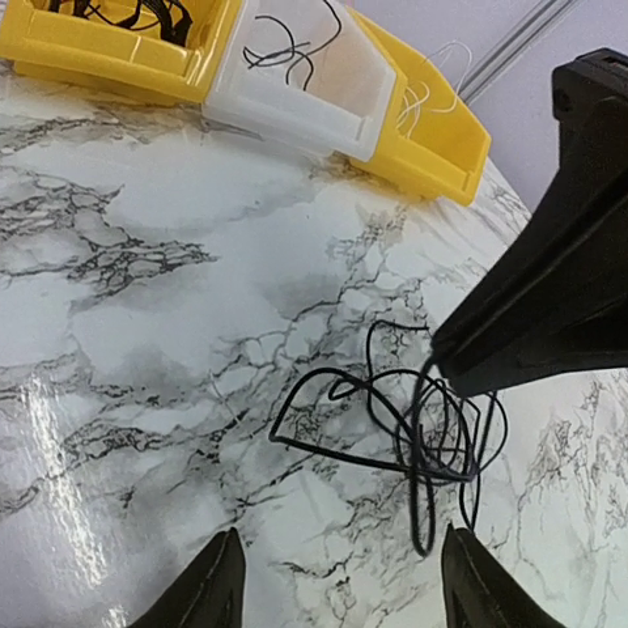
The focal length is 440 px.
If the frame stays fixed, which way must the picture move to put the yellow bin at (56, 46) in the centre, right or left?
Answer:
Right.
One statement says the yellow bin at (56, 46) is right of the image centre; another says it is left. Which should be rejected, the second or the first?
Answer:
The first.
